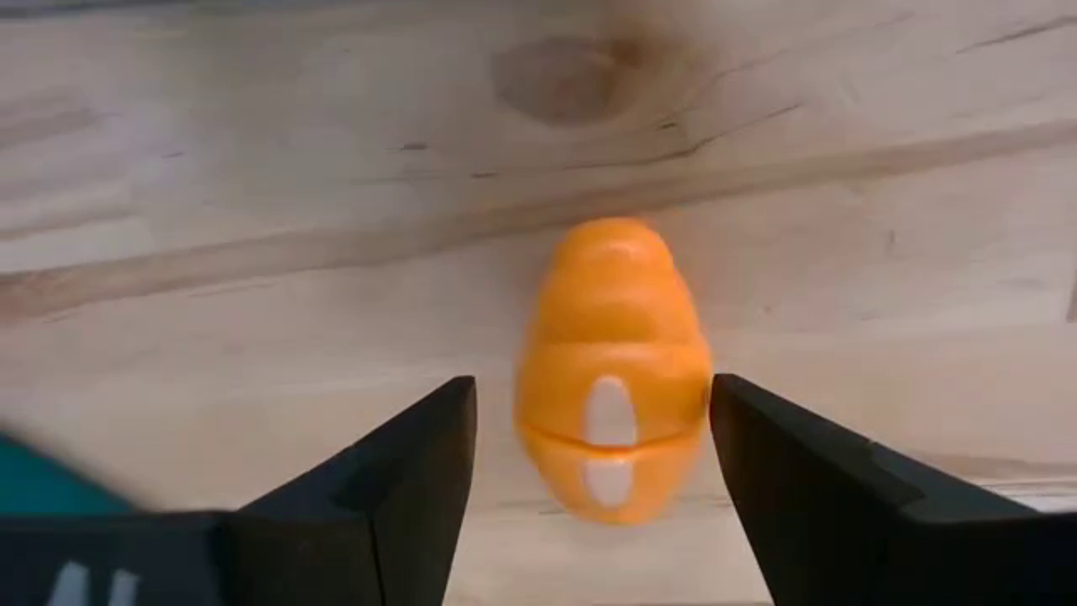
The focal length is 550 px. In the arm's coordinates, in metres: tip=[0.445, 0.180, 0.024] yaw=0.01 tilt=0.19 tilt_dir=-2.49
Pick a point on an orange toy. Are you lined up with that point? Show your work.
Orange toy: at (615, 396)
Where the gripper would land: (603, 398)
Error right in the picture ≈ 0.003 m
Error up in the picture ≈ 0.003 m
Picture right, in the arm's axes = (cos(yaw), sin(yaw)) = (cos(0.01), sin(0.01)) = (1.000, 0.010)
Picture up, in the arm's axes = (-sin(yaw), cos(yaw)) = (-0.010, 1.000)
Move = error right × picture right + error up × picture up = 0.003 × (1.000, 0.010) + 0.003 × (-0.010, 1.000) = (0.003, 0.003) m
New position = tip + move = (0.445, 0.180) + (0.003, 0.003) = (0.448, 0.183) m
Length of the move = √(0.003² + 0.003²) = 0.004 m
Lined up (within 0.02 m)? 0.004 < 0.02, so yes
